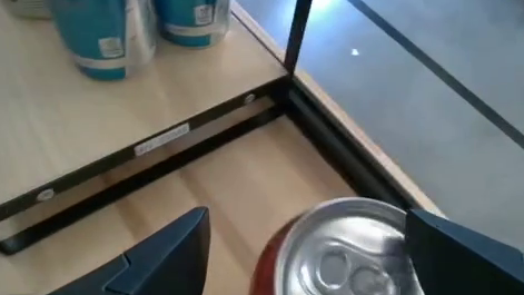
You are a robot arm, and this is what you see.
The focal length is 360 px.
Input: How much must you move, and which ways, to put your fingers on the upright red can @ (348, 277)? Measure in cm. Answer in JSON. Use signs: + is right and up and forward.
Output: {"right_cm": 1.0, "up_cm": -1.8, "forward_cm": -0.2}
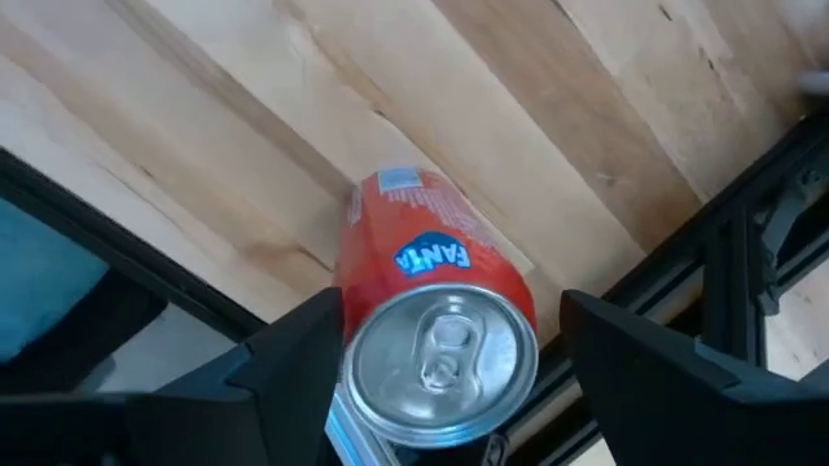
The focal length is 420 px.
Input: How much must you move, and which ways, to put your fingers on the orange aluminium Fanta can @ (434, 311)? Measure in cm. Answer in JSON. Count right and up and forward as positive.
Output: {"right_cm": -0.8, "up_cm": -0.1, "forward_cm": 0.0}
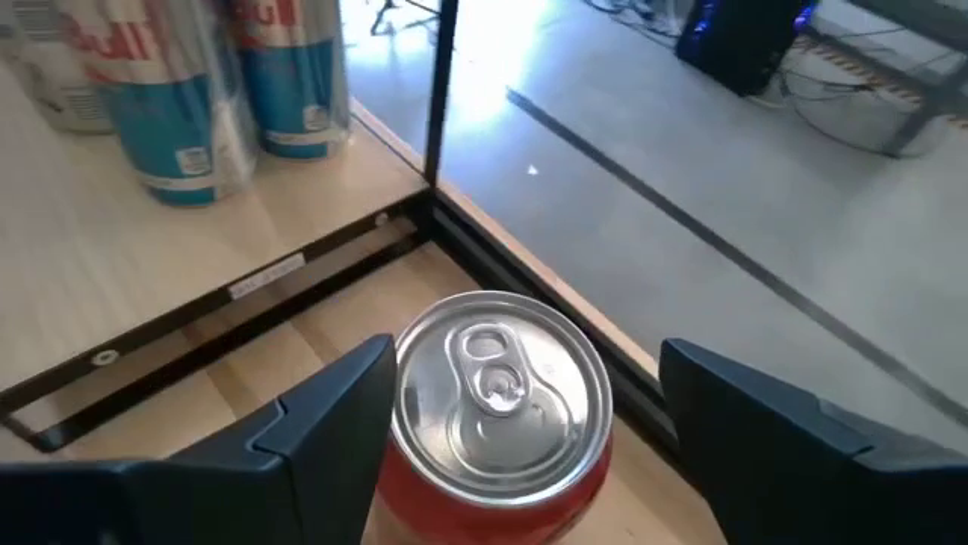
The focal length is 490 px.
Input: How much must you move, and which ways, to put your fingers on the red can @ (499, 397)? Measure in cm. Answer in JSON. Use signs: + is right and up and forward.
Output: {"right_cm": -0.9, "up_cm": -1.1, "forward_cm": 0.2}
